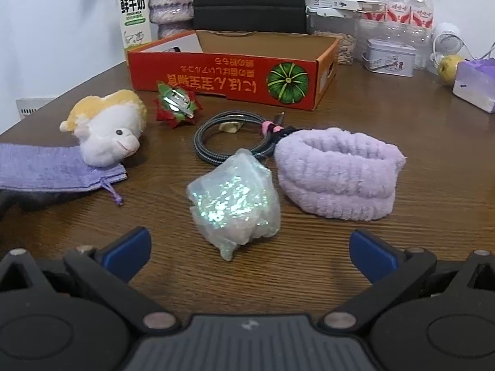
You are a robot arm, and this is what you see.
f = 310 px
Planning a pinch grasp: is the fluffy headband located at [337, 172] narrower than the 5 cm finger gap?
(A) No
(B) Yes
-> A
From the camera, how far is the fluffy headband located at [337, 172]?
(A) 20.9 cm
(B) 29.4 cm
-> A
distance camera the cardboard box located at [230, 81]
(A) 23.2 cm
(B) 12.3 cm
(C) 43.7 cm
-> C
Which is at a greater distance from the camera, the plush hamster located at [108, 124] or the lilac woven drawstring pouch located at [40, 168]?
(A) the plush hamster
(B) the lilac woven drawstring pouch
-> A
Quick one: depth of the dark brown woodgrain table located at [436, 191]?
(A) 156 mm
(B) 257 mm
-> B
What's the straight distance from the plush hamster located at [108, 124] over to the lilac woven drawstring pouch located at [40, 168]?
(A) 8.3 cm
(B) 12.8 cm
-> A
